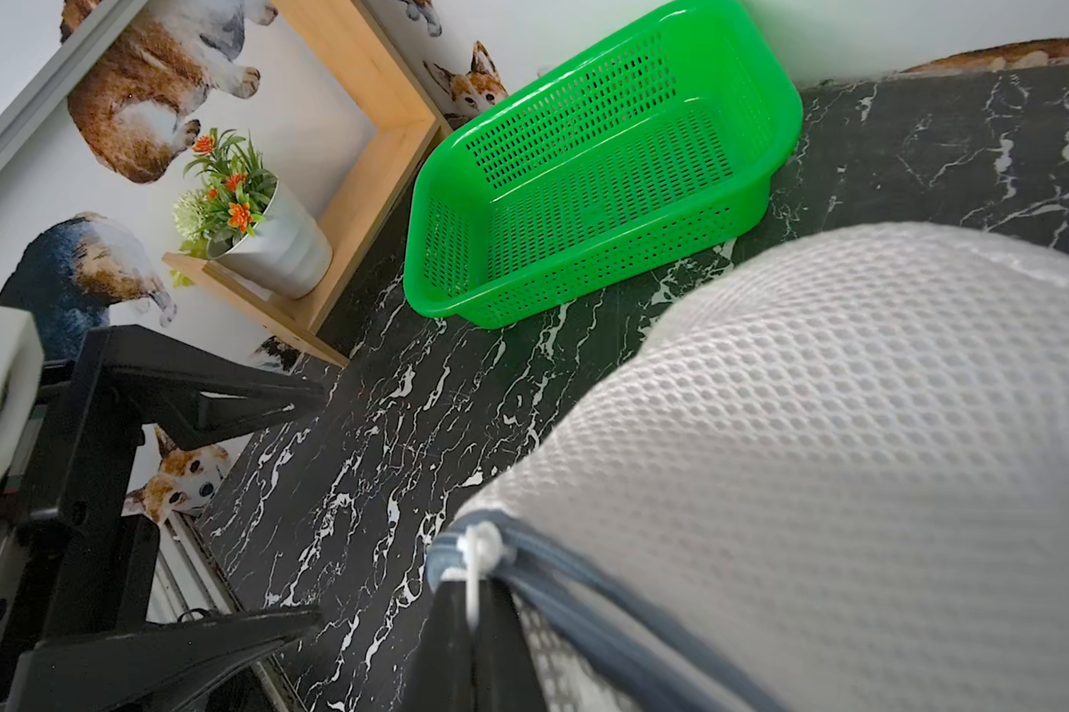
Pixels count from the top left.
- depth reading for the green basket: 0.59 m
- true length of the green basket: 0.38 m
